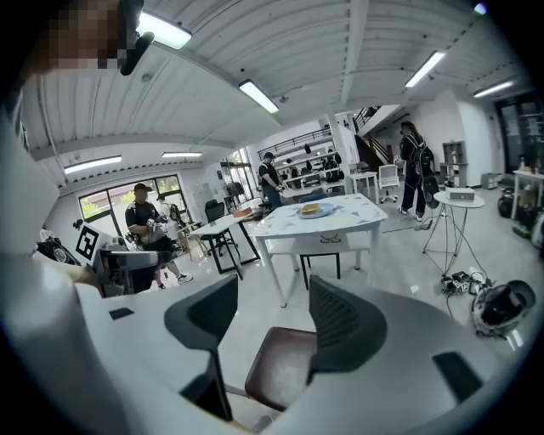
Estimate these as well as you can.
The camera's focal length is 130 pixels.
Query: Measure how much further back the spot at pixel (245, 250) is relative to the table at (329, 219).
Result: 5.5 feet
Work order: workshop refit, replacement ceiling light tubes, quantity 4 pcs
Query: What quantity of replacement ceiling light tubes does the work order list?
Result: 4 pcs
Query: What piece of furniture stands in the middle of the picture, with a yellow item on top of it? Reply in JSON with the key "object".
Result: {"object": "white table"}
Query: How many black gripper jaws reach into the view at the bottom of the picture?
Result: There are two black gripper jaws.
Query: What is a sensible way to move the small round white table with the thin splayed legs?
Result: Clear the top first, then lift it upright with both hands so that its thin legs don't catch on the cables.
